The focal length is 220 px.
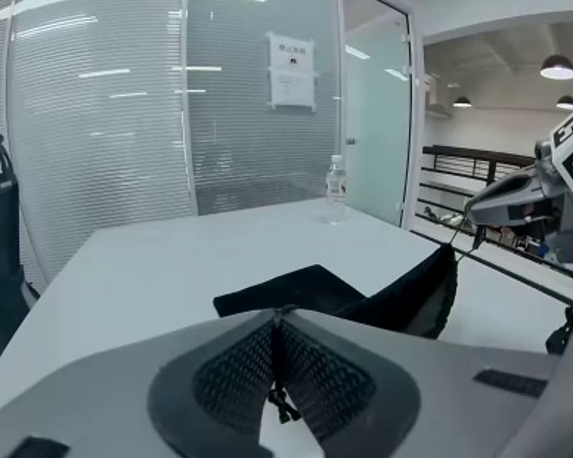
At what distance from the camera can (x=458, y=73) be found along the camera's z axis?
296.0 cm

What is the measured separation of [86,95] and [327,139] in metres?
1.541

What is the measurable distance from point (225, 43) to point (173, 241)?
3.846ft

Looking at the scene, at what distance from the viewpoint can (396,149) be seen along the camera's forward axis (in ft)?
6.381

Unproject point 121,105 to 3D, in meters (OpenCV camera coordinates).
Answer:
(-0.877, -0.637, 0.895)

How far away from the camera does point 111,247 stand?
1.836 feet

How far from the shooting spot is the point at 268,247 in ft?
1.936

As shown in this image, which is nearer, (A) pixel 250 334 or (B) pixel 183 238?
(A) pixel 250 334

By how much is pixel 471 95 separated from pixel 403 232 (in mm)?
4624

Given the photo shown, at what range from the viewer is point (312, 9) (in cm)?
110.4

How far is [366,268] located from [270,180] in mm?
1074

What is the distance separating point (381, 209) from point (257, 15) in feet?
6.497

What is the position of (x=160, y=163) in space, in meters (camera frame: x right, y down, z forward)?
(-0.707, -0.357, 1.098)

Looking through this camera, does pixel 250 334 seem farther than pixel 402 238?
No

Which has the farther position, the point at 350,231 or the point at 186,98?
the point at 186,98

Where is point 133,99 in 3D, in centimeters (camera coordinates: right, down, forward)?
(-81.7, -67.3, 91.1)

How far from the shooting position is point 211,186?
128.3cm

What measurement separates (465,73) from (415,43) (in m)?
2.687

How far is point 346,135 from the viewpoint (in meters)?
1.561

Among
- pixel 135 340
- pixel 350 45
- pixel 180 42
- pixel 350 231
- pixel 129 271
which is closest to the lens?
pixel 135 340

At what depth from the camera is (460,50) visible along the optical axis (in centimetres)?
239.9

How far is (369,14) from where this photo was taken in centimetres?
136.9

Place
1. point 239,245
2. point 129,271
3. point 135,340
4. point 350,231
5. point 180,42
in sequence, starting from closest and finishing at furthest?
point 135,340 → point 129,271 → point 239,245 → point 350,231 → point 180,42
